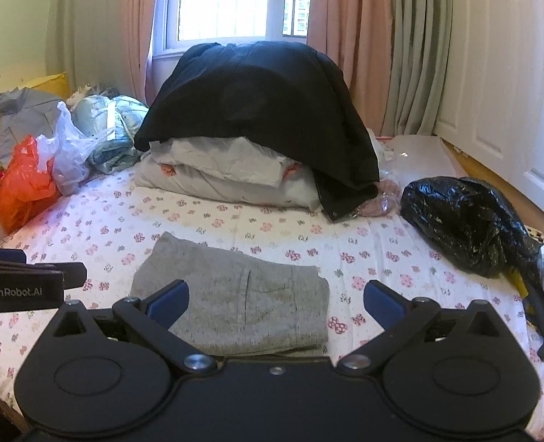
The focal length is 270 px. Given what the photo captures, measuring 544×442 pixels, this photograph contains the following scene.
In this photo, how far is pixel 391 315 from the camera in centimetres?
9.5

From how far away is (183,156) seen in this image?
64.1 cm

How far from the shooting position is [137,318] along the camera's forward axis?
7.3 centimetres

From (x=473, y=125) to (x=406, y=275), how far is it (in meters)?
0.87

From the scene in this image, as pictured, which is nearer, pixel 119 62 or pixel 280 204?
pixel 280 204

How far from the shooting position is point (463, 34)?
74.5cm

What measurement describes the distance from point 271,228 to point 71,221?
53.4cm

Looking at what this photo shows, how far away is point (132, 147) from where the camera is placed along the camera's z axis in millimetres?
892

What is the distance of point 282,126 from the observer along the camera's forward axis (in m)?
0.57

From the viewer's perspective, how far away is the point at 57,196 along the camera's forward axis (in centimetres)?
65.3

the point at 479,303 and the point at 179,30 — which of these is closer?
the point at 479,303

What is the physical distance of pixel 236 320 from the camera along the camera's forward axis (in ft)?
1.15

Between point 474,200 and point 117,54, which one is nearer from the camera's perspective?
point 474,200

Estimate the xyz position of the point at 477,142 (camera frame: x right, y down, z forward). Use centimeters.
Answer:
(84.2, -32.1, 82.3)

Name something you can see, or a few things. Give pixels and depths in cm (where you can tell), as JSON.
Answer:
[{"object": "grey pants", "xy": [236, 302]}, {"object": "bed", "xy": [240, 219], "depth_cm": 61.7}]

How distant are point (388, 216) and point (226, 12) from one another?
143.5cm

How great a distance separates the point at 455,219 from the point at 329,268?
31.3 cm

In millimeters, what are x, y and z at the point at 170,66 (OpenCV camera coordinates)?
(-556, -829, 1198)
